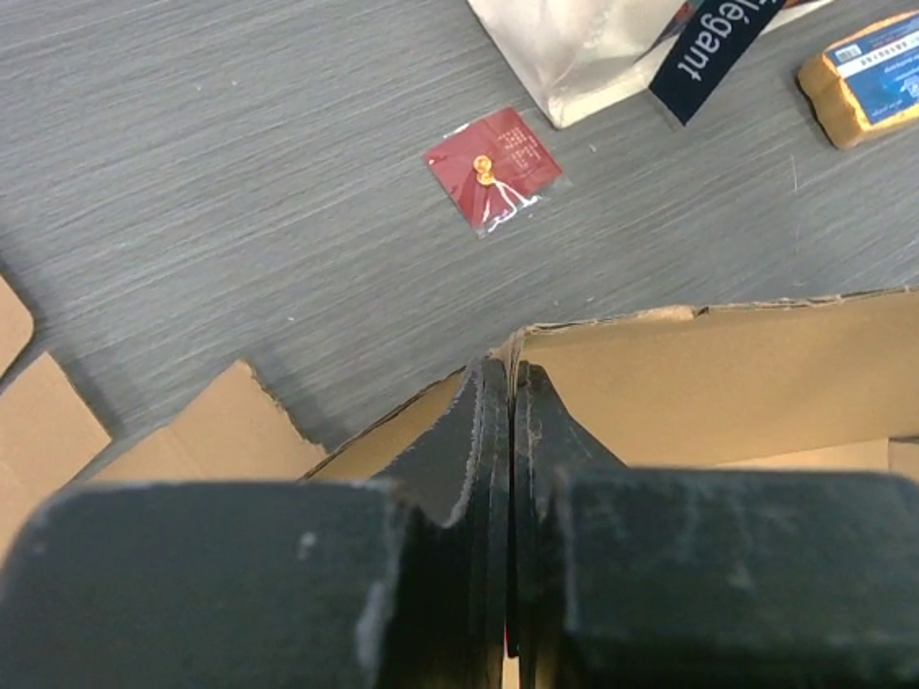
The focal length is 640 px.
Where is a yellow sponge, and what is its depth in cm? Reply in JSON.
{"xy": [882, 69], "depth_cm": 43.6}
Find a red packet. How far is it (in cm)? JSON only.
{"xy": [493, 172], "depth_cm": 39.8}
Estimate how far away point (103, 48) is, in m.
0.383
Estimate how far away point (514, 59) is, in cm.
41.7
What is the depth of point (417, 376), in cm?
36.3
